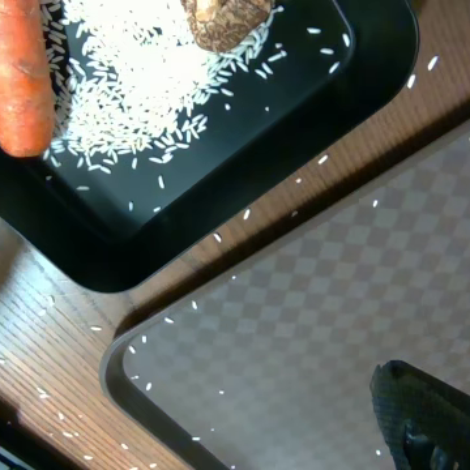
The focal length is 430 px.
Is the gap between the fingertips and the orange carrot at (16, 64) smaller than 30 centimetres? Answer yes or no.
yes
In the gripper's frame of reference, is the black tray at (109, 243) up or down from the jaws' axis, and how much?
down 3.8 centimetres
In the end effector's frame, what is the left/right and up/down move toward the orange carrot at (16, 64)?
left 6.5 centimetres and up 5.9 centimetres
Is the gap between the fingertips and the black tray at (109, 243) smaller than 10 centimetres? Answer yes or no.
no
